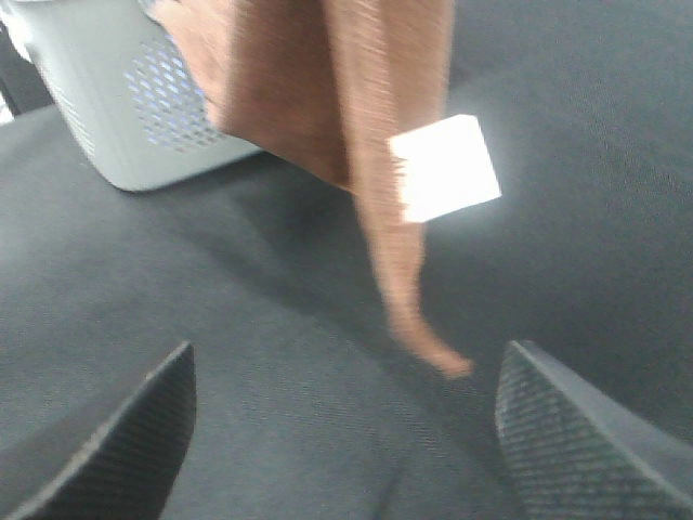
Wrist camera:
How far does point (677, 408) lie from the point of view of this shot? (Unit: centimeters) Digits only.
26.3

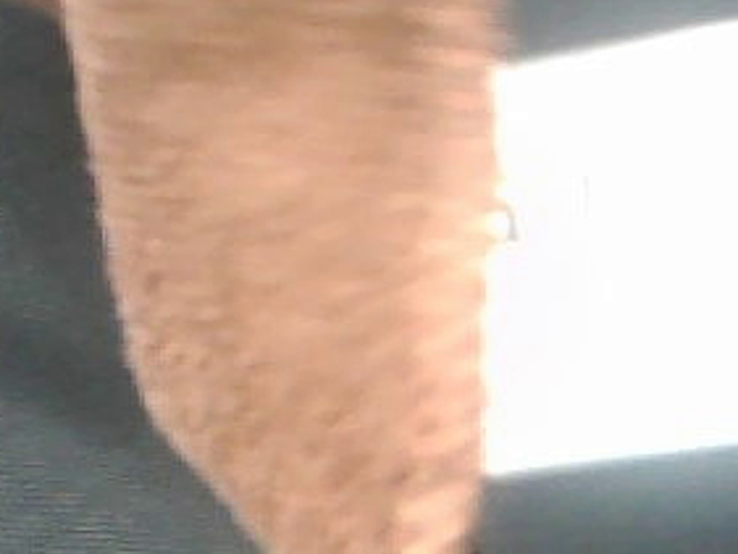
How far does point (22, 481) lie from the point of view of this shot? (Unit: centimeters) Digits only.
27.0

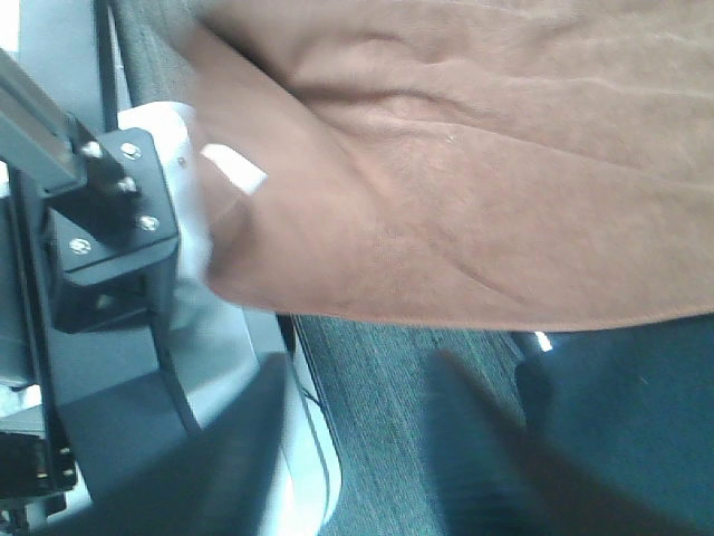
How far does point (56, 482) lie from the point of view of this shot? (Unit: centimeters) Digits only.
26.3

